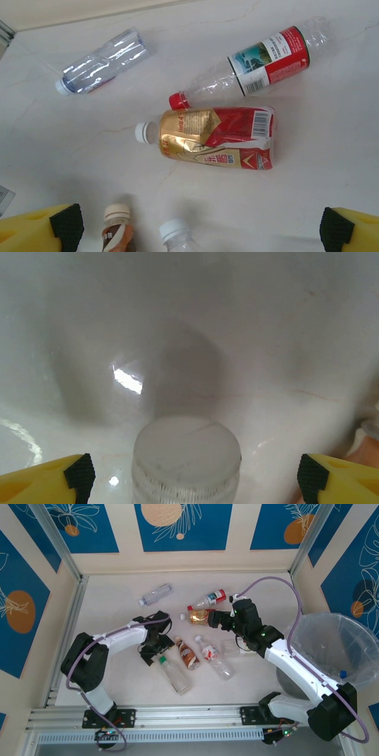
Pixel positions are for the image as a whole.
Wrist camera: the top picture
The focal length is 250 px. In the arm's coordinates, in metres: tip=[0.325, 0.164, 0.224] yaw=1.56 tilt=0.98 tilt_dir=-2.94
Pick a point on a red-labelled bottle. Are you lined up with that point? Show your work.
Red-labelled bottle: pixel (265, 63)
Where the gripper would land if lowered vertically: (256, 244)
Gap right in the picture: about 0.036 m
Gap up in the picture: about 0.199 m
Picture right, in the arm's axes = (cos(yaw), sin(yaw)) = (cos(1.56), sin(1.56)) = (0.011, 1.000)
Picture up, in the arm's axes = (-sin(yaw), cos(yaw)) = (-1.000, 0.011)
Move = gap right * picture right + gap up * picture up = 0.036 * (0.011, 1.000) + 0.199 * (-1.000, 0.011) = (-0.199, 0.038) m
Target = tip + move = (0.325, 0.164) + (-0.199, 0.038) = (0.126, 0.202) m
Distance to move = sqrt((-0.199)^2 + 0.038^2) = 0.203 m
Lined up (within 0.02 m)? 0.203 >= 0.02, so no
